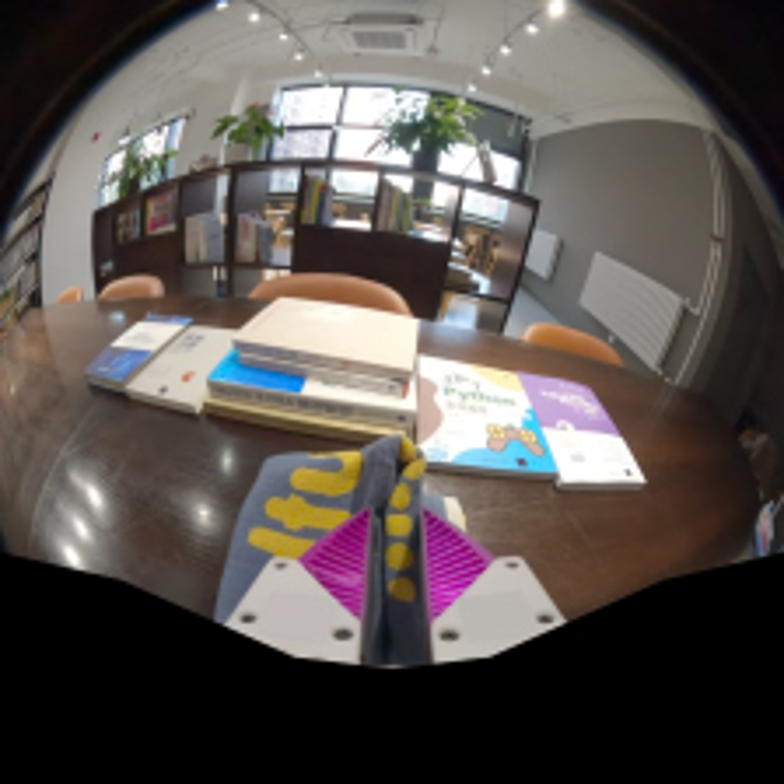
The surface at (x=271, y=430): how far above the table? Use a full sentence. The surface at (x=271, y=430) is 0.0 cm above the table.
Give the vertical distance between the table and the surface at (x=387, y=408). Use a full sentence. The surface at (x=387, y=408) is 4.7 cm above the table.
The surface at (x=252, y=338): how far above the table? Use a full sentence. Relative to the table, the height of the surface at (x=252, y=338) is 8.7 cm.
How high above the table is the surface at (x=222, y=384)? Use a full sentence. Relative to the table, the height of the surface at (x=222, y=384) is 4.7 cm.
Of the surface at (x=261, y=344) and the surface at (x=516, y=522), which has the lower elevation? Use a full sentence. The one that's lower is the surface at (x=516, y=522).
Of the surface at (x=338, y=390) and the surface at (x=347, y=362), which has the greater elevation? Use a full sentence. Of the surface at (x=338, y=390) and the surface at (x=347, y=362), the surface at (x=347, y=362) is higher.
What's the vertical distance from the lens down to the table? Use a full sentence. The lens's height over the table is 26.2 cm.
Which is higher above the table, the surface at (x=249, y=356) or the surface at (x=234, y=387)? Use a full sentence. Of the surface at (x=249, y=356) and the surface at (x=234, y=387), the surface at (x=249, y=356) is higher.
